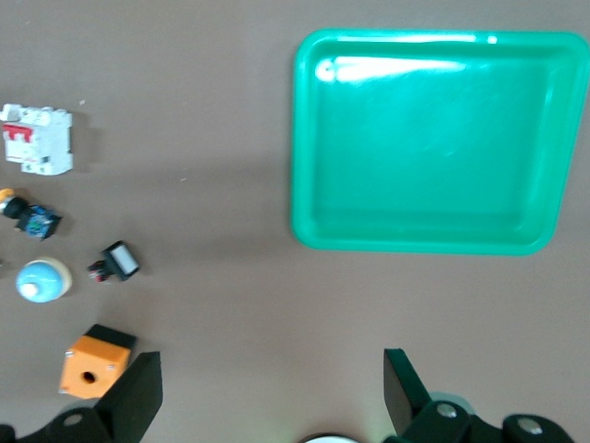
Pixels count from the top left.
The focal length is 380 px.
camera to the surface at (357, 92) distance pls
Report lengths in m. 0.458 meters
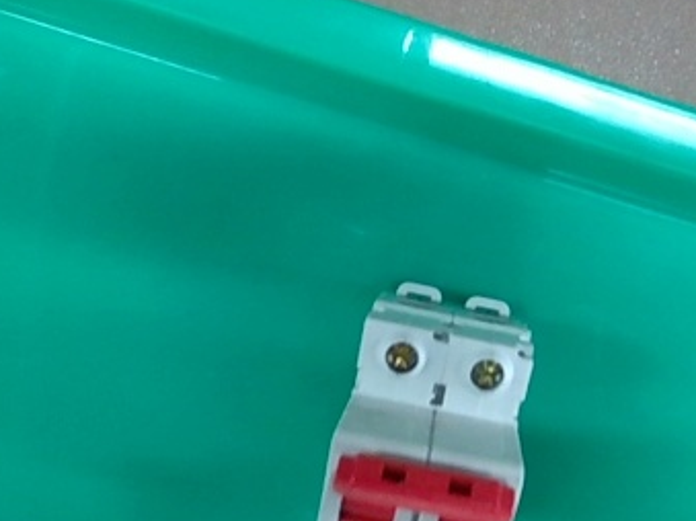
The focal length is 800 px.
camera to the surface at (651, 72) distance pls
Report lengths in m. 0.184 meters
